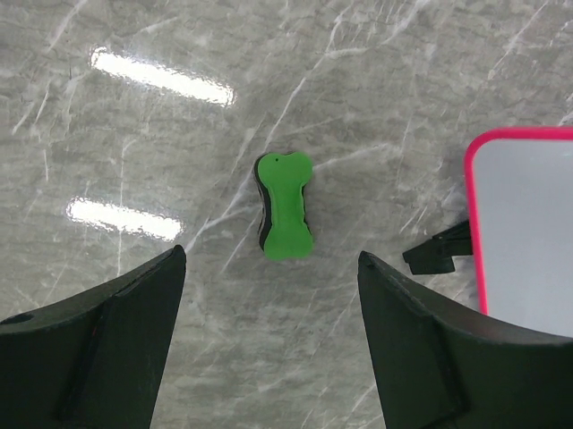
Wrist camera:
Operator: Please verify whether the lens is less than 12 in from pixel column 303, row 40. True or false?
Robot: true
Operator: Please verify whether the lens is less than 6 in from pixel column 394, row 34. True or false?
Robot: false
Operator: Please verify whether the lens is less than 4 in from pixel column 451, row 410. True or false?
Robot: true
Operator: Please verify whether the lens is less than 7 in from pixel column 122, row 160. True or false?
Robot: false
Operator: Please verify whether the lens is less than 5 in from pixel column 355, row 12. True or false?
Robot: false
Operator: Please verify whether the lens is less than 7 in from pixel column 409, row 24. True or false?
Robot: false
